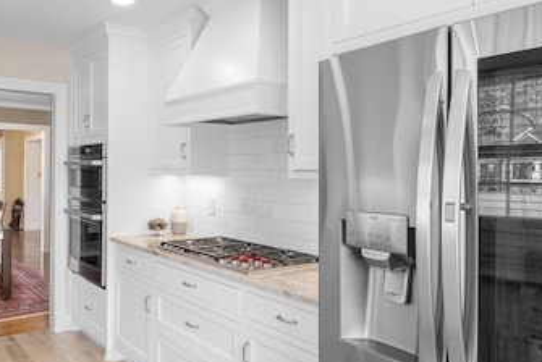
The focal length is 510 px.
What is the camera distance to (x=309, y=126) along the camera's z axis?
2.38m

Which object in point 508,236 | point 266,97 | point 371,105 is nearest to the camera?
point 508,236

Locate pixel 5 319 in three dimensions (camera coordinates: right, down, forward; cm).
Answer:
(-239, 125, 433)

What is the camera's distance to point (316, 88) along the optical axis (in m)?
2.33

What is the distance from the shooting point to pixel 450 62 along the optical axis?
4.44 ft

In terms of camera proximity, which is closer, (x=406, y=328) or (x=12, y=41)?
(x=406, y=328)

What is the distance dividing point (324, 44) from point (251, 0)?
45.4 inches

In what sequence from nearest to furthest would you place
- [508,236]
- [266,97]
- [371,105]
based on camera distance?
1. [508,236]
2. [371,105]
3. [266,97]

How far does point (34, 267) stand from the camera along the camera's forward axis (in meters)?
6.83

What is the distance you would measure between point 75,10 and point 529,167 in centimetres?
291

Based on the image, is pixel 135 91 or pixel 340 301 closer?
pixel 340 301

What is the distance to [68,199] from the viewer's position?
4132 millimetres

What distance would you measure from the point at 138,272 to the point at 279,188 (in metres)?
1.09

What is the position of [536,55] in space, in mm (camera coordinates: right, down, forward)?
(569, -275, 1210)

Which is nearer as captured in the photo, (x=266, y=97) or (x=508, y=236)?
(x=508, y=236)

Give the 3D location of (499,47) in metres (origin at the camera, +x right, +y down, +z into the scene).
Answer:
(0.52, -0.31, 1.26)

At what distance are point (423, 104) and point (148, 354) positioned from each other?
2508mm

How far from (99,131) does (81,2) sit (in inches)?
38.7

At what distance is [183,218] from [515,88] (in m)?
2.85

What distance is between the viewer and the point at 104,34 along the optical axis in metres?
3.58

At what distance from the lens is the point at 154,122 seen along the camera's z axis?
3.67 m

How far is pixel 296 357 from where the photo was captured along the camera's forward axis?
215cm

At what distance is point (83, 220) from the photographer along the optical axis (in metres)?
3.83
